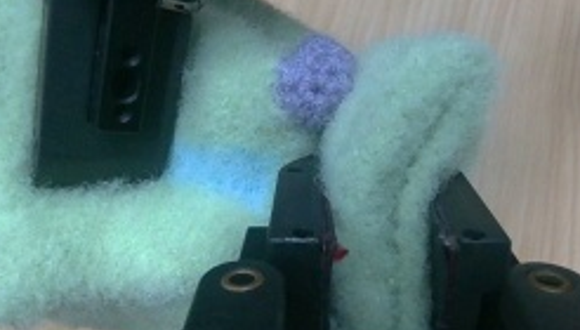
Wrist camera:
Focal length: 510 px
- How far away does the surface at [232, 90] sit from the point where this was shot? I need it in centimeters.
- 10.1 centimeters
- Guess how far the surface at [522, 227] is from the lens. I need it in centimeters.
- 21.3 centimeters
- What's the depth of the surface at [550, 111] in this frame? I need it in centimeters.
- 23.0 centimeters
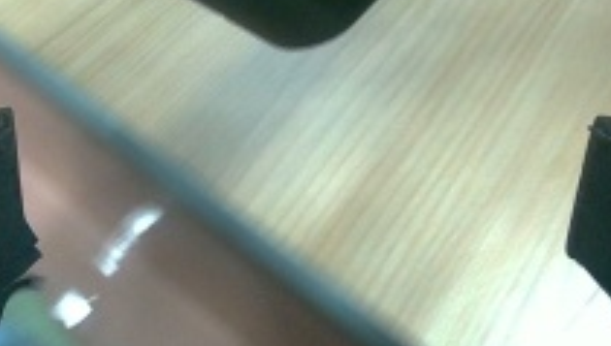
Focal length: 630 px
- How far away does the surface at [234, 56] sit from the point where this was shot? I need it in centimeters.
- 25.6 centimeters
- Guess how far the surface at [507, 306] is from the lens. I need it in centimeters.
- 22.0 centimeters
- What's the depth of the surface at [298, 129] in this frame? I need it in centimeters.
- 24.4 centimeters
